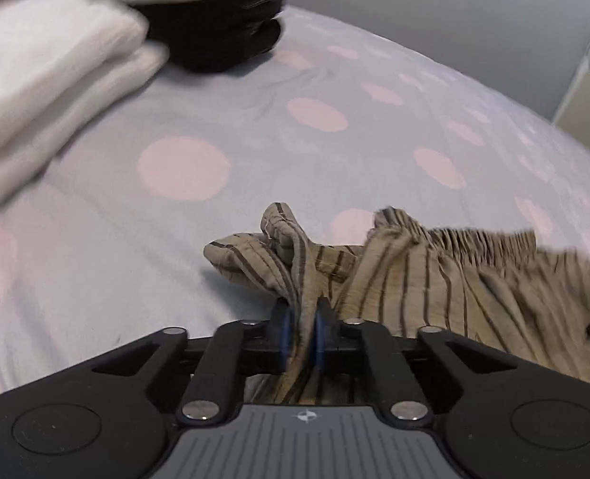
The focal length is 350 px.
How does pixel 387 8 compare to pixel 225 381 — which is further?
pixel 387 8

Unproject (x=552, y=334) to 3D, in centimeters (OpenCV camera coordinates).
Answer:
(15.8, 6.1, 17.2)

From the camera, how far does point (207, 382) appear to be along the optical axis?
0.231 feet

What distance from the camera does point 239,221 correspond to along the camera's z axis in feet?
0.738

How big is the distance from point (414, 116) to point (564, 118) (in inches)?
70.75

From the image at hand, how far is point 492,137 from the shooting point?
544 mm

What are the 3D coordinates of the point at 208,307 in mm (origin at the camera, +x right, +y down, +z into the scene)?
(-44, 35, 176)

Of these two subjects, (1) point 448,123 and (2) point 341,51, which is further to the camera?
(2) point 341,51

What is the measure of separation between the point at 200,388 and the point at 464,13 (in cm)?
198.7

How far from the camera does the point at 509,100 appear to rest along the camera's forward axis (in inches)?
39.08

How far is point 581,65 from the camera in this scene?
131.6cm

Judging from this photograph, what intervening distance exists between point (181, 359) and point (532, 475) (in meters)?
0.084

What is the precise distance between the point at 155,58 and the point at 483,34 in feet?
5.958

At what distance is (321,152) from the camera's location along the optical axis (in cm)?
31.2

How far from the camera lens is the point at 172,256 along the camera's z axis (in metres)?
0.190

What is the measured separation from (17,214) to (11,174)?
0.083ft

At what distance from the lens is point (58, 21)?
0.642 feet

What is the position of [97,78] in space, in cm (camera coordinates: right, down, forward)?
(-16.1, -12.7, 23.2)

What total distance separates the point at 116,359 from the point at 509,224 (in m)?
0.383

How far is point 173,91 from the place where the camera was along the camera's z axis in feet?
1.045

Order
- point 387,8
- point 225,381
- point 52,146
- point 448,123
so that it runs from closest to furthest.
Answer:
point 225,381, point 52,146, point 448,123, point 387,8

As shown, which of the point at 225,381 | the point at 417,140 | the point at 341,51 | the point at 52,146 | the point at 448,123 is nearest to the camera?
the point at 225,381

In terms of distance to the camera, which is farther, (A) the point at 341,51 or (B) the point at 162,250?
(A) the point at 341,51
